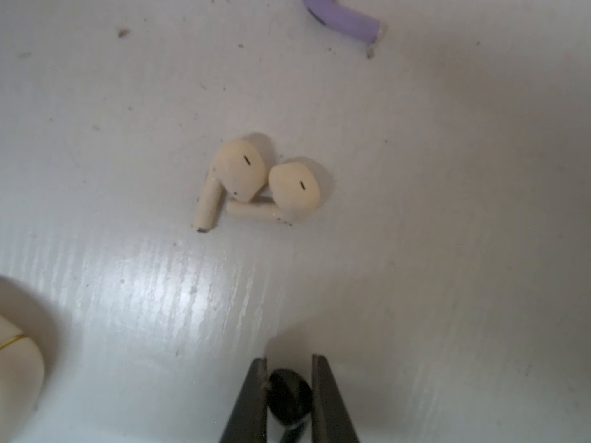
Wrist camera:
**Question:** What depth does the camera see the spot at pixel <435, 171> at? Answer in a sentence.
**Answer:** From the look of it, the spot at pixel <435, 171> is 9.6 centimetres from the camera.

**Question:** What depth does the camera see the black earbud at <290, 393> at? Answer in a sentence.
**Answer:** From the look of it, the black earbud at <290, 393> is 9.4 centimetres from the camera.

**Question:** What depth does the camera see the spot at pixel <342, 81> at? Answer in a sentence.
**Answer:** From the look of it, the spot at pixel <342, 81> is 9.2 centimetres from the camera.

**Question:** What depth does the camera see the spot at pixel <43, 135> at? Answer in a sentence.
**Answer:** From the look of it, the spot at pixel <43, 135> is 8.8 centimetres from the camera.

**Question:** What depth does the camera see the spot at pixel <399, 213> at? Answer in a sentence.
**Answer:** From the look of it, the spot at pixel <399, 213> is 9.7 centimetres from the camera.

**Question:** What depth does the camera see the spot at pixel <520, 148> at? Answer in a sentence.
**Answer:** From the look of it, the spot at pixel <520, 148> is 9.7 centimetres from the camera.

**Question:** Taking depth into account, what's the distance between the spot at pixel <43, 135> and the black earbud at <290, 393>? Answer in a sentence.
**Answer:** The spot at pixel <43, 135> and the black earbud at <290, 393> are 11.3 centimetres apart.

